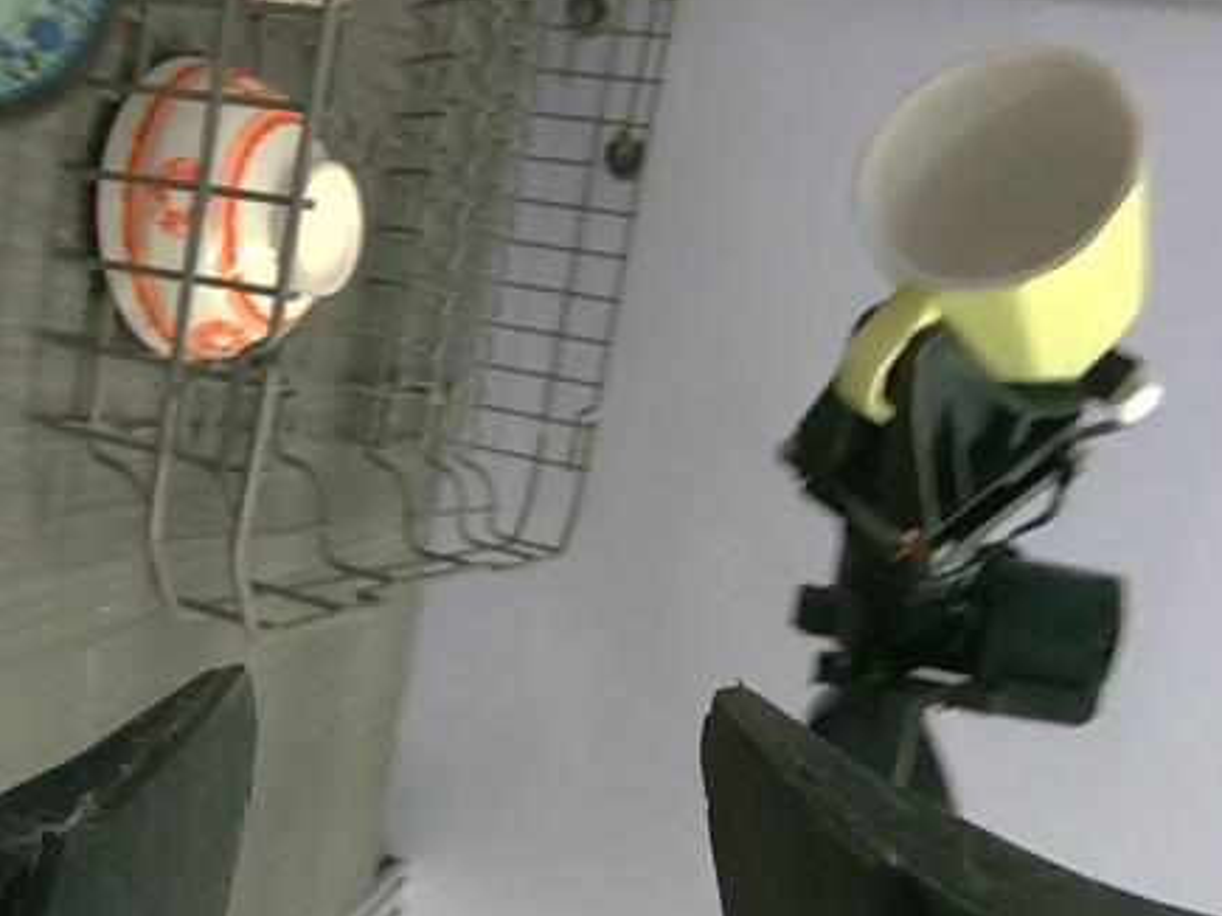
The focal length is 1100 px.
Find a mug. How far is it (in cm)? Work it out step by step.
Position in the image: (1001, 189)
Edges: (990, 376), (1001, 50)
Apparent span = sqrt((1001 - 990)^2 + (376 - 50)^2) = 326 px
True span ≈ 10.4 cm
Distance = focal length * true span / apparent span = 1100 * 10.4 / 326 = 35.1 cm
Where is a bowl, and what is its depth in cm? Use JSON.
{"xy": [158, 133], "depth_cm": 37.7}
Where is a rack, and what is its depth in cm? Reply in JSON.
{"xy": [400, 436], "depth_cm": 68.9}
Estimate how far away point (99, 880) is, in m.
0.09
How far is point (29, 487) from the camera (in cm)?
39.4
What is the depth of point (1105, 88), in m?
0.33
